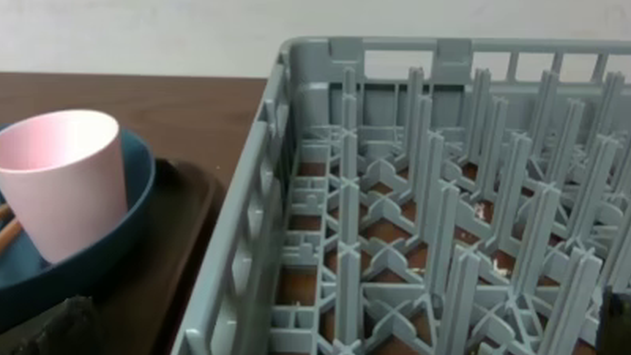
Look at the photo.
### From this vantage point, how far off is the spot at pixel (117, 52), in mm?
Roughly 613 mm.

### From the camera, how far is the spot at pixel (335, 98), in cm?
Roughly 45.0 cm.

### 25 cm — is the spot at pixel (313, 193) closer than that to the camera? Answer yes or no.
No.

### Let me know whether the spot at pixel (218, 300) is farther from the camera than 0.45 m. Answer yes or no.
No.

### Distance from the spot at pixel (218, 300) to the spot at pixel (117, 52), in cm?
Roughly 49.6 cm.

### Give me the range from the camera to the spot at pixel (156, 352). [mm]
Roughly 289 mm.

